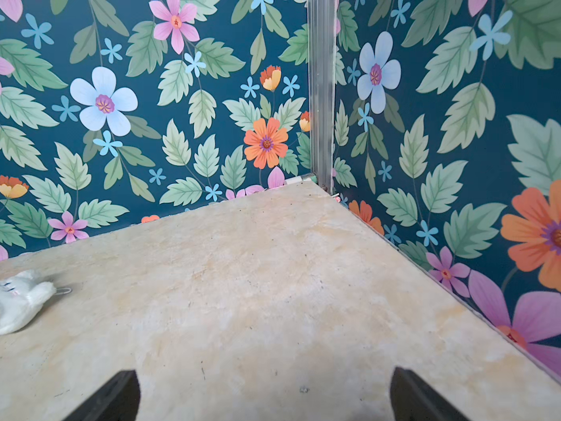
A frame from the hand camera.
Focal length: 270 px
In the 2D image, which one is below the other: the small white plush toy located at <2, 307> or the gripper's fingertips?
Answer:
the gripper's fingertips
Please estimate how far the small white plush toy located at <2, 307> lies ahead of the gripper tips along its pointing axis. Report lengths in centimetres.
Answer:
15.6 centimetres
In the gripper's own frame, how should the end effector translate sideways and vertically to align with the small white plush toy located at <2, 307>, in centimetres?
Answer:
left by 26.9 centimetres, down by 10.4 centimetres
